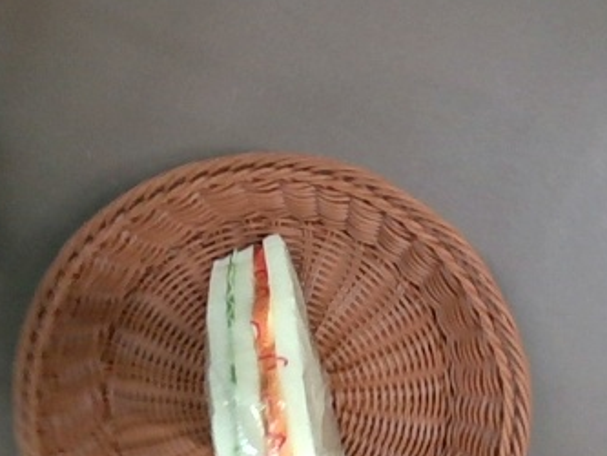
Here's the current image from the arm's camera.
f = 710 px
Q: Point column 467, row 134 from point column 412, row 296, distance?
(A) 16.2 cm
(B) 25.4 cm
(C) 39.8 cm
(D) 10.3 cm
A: (D)
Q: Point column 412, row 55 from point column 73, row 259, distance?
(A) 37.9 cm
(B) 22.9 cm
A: (B)
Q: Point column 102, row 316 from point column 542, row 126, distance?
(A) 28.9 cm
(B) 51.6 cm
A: (A)
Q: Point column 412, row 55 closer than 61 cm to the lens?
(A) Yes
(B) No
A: (A)
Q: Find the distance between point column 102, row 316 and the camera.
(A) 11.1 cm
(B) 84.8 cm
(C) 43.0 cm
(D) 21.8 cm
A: (C)
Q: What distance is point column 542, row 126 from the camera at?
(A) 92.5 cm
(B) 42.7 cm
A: (B)
